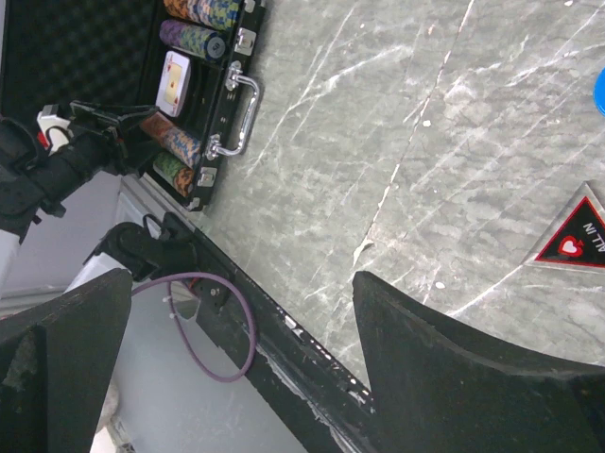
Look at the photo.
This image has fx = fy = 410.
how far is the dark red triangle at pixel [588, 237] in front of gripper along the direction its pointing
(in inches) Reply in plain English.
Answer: 3.6 inches.
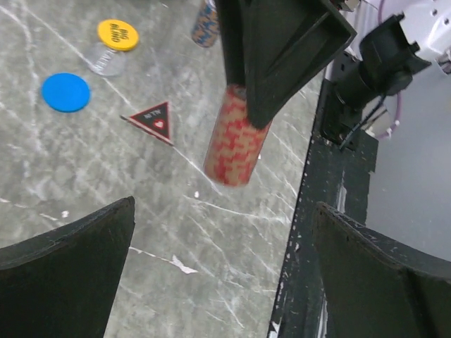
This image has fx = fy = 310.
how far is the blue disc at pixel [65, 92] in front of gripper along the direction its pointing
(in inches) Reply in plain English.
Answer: 8.2 inches.
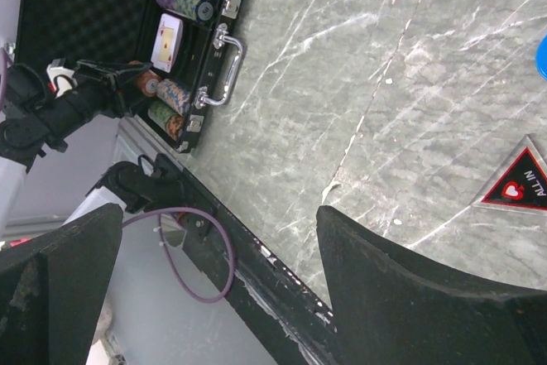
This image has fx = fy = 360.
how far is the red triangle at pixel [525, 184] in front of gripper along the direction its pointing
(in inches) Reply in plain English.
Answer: 3.5 inches.
